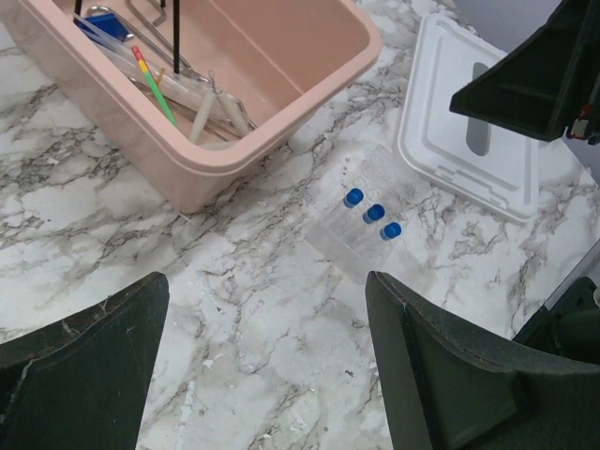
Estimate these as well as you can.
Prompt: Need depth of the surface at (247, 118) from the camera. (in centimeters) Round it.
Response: 43 cm

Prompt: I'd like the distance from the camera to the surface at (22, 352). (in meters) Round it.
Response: 0.07 m

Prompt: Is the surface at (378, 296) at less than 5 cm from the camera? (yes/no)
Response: no

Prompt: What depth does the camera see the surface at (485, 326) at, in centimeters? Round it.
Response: 45 cm

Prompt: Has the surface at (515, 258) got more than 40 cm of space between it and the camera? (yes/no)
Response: yes

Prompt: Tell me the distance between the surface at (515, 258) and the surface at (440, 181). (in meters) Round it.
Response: 0.14 m

